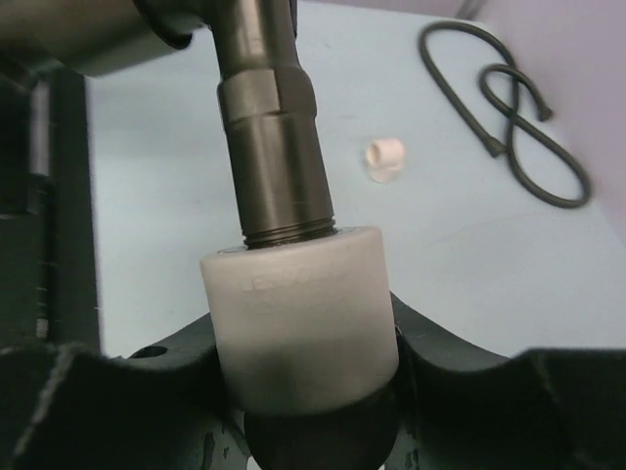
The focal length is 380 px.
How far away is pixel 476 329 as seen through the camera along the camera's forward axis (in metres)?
0.42

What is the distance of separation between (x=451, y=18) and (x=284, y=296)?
2.884 feet

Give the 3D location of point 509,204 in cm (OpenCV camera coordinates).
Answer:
(26.8, -4.6, 53.1)

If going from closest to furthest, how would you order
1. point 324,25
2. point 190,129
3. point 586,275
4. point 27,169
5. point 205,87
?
point 27,169, point 190,129, point 205,87, point 586,275, point 324,25

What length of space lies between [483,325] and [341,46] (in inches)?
17.46

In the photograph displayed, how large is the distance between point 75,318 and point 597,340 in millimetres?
571

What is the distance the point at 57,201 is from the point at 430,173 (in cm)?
43.0

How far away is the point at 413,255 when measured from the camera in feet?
1.46

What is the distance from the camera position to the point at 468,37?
69.5 cm

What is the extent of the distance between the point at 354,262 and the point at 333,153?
1.365ft

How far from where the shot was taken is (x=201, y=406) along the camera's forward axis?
0.03 metres

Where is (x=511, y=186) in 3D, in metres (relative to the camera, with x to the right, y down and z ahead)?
(0.280, -0.073, 0.549)

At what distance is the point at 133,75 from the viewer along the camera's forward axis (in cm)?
44.4

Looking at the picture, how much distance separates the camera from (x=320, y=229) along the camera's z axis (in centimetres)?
8.4

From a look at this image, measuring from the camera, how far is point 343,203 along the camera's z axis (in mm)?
449

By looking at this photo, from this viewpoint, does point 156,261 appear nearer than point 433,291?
Yes

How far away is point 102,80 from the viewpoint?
42.9 centimetres

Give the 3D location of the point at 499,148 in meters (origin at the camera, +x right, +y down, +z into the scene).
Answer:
(0.267, -0.130, 0.557)

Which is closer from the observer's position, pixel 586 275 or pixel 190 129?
pixel 190 129

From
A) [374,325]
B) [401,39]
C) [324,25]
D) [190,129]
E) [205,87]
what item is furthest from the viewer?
[401,39]

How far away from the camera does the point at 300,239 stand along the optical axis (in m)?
0.08

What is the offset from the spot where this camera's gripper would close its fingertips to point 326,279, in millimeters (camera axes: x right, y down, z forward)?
(3, -9, -75)

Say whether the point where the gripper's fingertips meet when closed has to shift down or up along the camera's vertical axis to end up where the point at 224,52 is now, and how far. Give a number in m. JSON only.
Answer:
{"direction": "up", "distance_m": 0.058}

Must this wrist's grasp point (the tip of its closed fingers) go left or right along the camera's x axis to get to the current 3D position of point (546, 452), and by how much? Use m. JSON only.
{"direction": "right", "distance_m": 0.019}

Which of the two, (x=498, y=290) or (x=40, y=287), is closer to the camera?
(x=40, y=287)

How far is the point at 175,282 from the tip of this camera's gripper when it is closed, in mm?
243

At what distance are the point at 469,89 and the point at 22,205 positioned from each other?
0.62 meters
